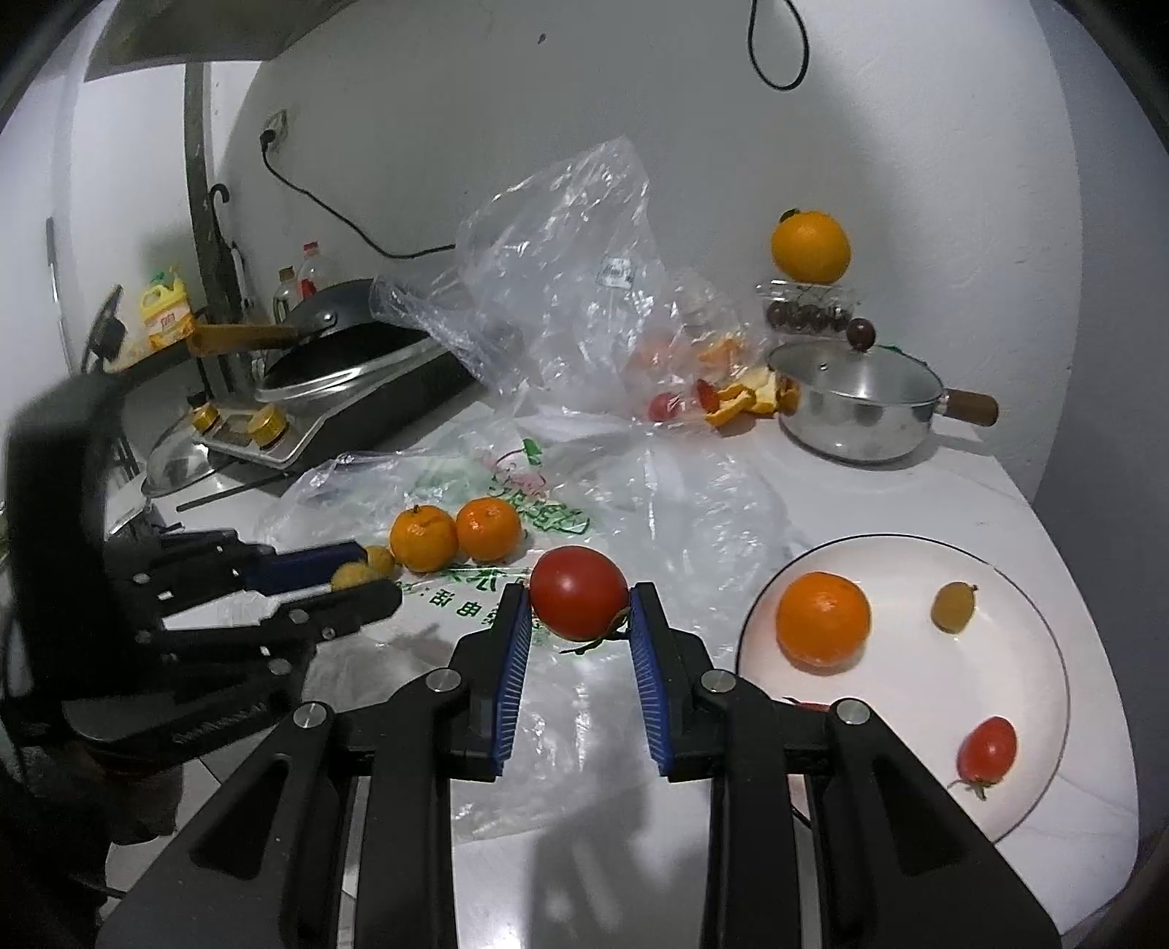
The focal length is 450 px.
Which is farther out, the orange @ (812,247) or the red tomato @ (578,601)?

orange

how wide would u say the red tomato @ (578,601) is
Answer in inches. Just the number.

1.1

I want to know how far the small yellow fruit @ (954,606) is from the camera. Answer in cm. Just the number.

15.9

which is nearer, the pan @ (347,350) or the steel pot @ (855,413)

steel pot

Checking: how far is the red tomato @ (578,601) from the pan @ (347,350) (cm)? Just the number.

47.7

